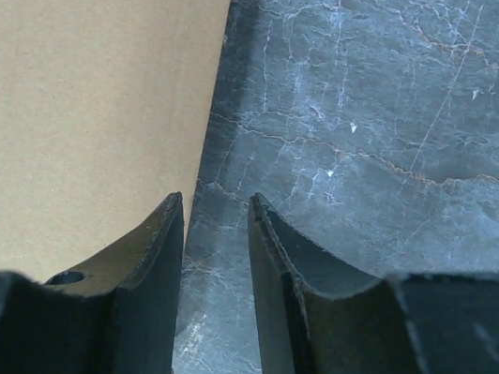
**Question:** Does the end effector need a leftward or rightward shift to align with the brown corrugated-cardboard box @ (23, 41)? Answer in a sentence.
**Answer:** To bring the tool in line with the brown corrugated-cardboard box, nudge it left.

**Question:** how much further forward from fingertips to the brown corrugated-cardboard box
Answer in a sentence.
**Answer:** Along the tool axis, the brown corrugated-cardboard box sits beyond the tool tip by 78 mm.

